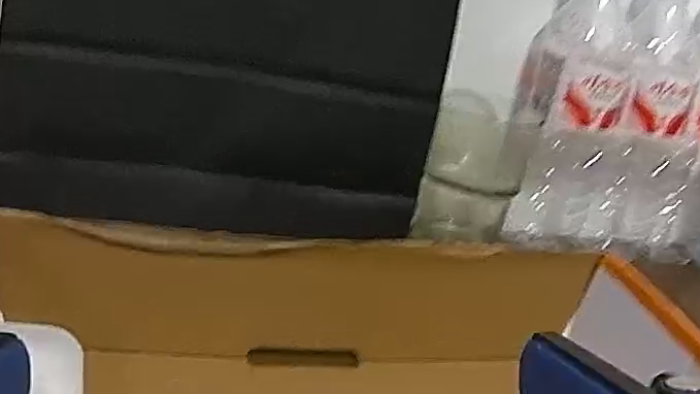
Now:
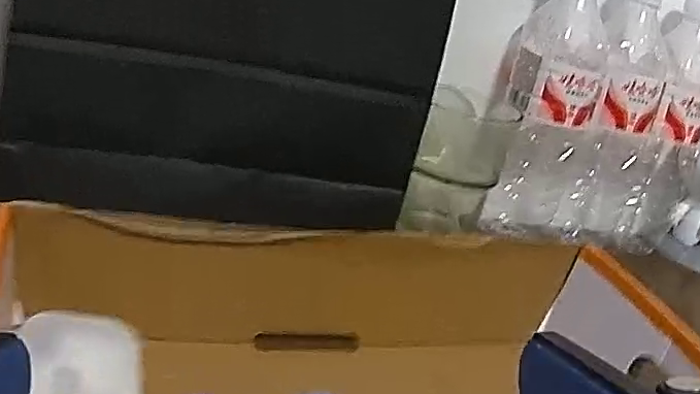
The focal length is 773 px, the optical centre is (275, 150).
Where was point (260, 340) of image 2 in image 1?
[254, 355]
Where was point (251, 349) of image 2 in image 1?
[244, 364]
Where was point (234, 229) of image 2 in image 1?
[222, 239]
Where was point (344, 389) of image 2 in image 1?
out of view
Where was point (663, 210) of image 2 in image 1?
out of view
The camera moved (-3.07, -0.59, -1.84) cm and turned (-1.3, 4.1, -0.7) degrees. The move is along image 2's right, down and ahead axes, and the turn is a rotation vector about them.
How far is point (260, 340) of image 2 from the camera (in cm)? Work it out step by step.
In image 1: (254, 355)
Lens distortion: small
Without the rotation = (254, 355) rotated by (1.3, -4.1, 0.7) degrees = (196, 337)
Parallax in x = 196 - 260 = -64 px
Pixels from centre = 196 - 275 = -79 px
Depth = (focal length × move right - pixels from centre × move ahead) / parallax = (773 × (-3.07) - (-79) × (-1.84)) / (-64) = (-2373.11 - 145.36) / (-64) = -2518.47 / (-64) = 39.4 cm
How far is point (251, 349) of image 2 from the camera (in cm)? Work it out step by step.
In image 1: (244, 364)
Lens distortion: small
Without the rotation = (244, 364) rotated by (1.3, -4.1, 0.7) degrees = (186, 346)
Parallax in x = 186 - 251 = -65 px
Pixels from centre = 186 - 275 = -89 px
Depth = (focal length × move right - pixels from centre × move ahead) / parallax = (773 × (-3.07) - (-89) × (-1.84)) / (-65) = (-2373.11 - 163.76) / (-65) = -2536.87 / (-65) = 39.0 cm
